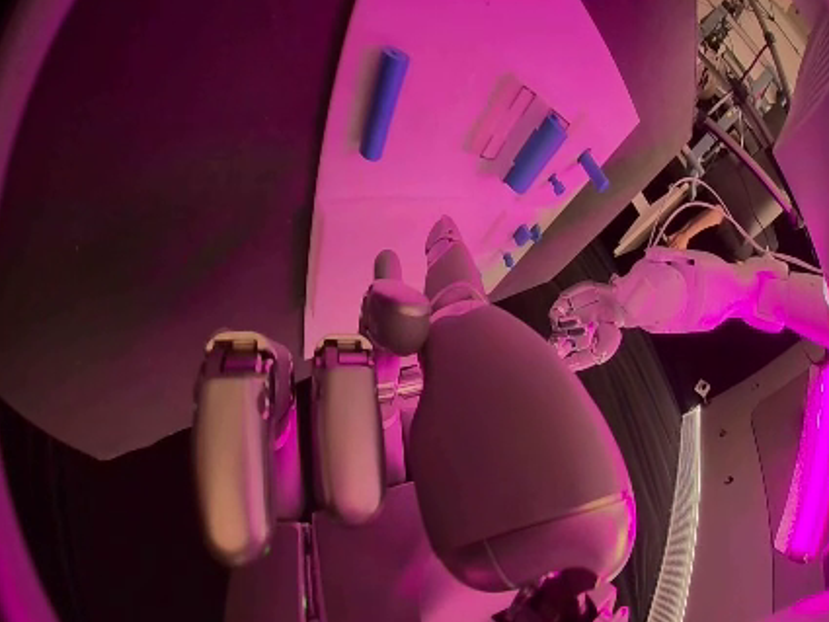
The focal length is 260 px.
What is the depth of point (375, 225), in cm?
20.2
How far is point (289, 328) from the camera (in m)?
0.24
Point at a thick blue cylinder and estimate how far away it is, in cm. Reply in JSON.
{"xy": [393, 67], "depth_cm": 9.7}
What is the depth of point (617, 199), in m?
0.54
